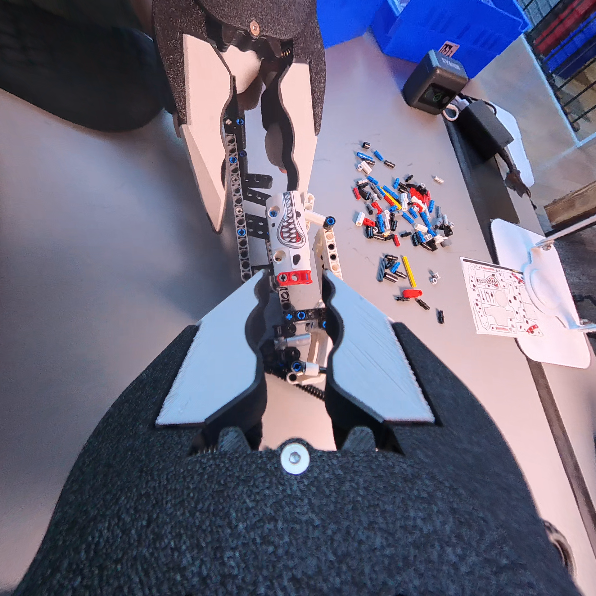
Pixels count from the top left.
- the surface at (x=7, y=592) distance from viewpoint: 12.9 cm.
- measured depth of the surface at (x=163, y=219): 21.6 cm.
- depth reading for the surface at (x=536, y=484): 27.4 cm.
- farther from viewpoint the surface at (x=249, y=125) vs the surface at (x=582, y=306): The surface at (x=582, y=306).
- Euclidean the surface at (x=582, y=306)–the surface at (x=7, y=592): 275.3 cm.
